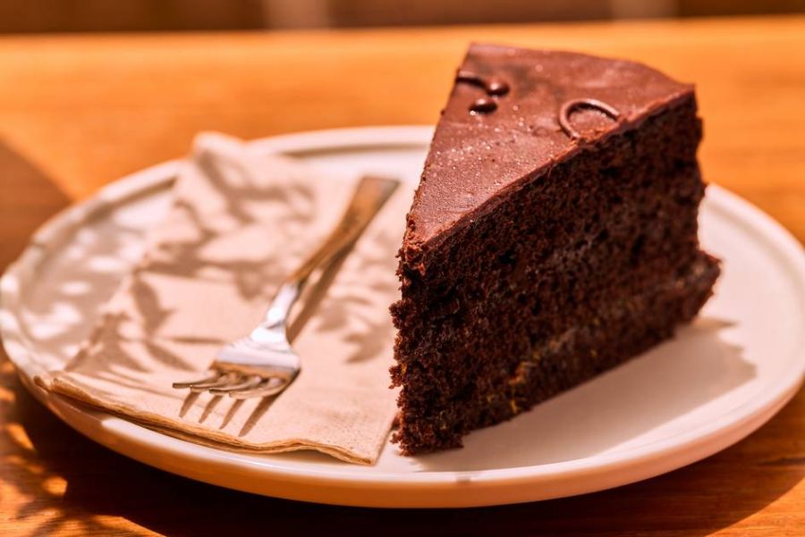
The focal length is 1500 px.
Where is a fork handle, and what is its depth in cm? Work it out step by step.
Pixel: (333, 244)
Edges: (265, 323), (386, 180)
Apparent size = sqrt((386 - 265)^2 + (323 - 180)^2) = 187 px
True size: about 6.1 cm
Distance from the camera = focal length * true size / apparent size = 1500 * 6.1 / 187 = 48.9 cm
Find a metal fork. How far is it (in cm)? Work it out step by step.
Pixel: (270, 337)
Edges: (222, 394), (385, 178)
Apparent size = sqrt((385 - 222)^2 + (394 - 178)^2) = 271 px
True size: about 7.7 cm
Distance from the camera = focal length * true size / apparent size = 1500 * 7.7 / 271 = 42.6 cm
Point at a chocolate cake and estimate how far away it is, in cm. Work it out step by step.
Pixel: (546, 238)
Edges: (420, 452), (635, 62)
Apparent size = sqrt((635 - 420)^2 + (452 - 62)^2) = 445 px
True size: about 12.9 cm
Distance from the camera = focal length * true size / apparent size = 1500 * 12.9 / 445 = 43.5 cm
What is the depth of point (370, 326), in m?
0.45
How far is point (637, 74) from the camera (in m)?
0.45
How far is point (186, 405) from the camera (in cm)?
39.8
